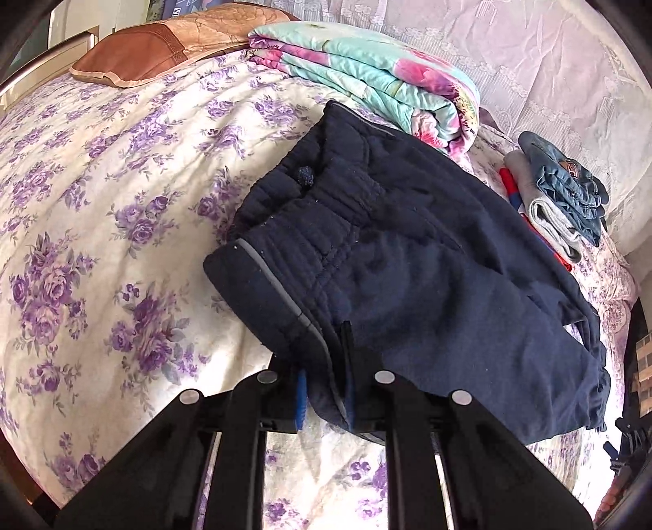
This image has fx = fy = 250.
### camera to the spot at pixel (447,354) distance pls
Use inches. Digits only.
4.8

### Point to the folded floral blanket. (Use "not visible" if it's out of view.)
(366,78)

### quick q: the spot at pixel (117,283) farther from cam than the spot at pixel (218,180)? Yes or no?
no

